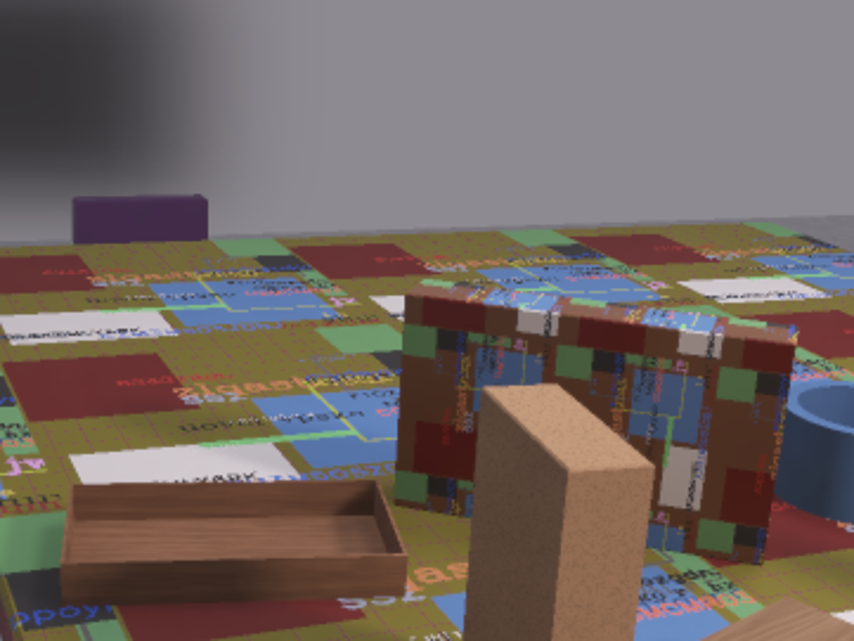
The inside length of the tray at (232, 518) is 14.2 cm.
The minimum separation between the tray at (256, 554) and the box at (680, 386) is 1.7 cm.
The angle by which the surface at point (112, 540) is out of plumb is 90 degrees.
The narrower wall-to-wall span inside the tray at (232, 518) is 8.4 cm.
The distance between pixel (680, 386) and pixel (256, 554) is 20.8 cm.
